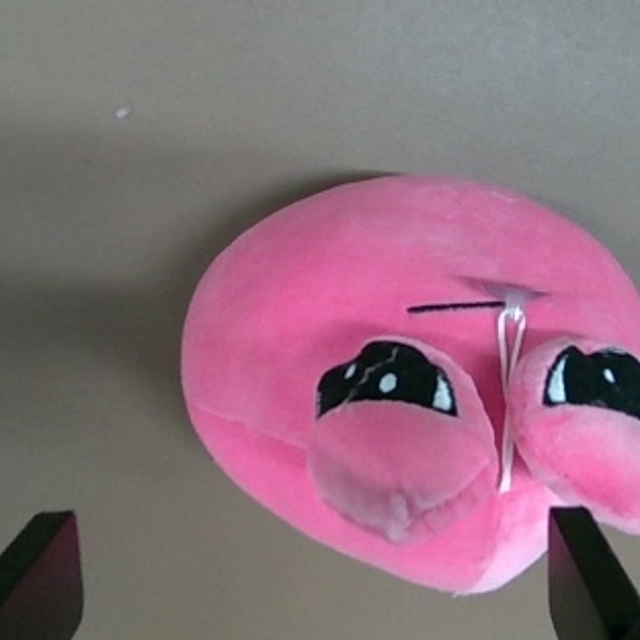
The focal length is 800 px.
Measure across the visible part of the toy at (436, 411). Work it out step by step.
Actual span ~ 15.2 cm
Opposite edges: (360, 183), (495, 588)
Span in pixels = sqrt((495 - 360)**2 + (588 - 183)**2) = 427 px
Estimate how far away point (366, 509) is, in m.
0.198
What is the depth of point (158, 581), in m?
0.397
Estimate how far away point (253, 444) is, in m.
0.272
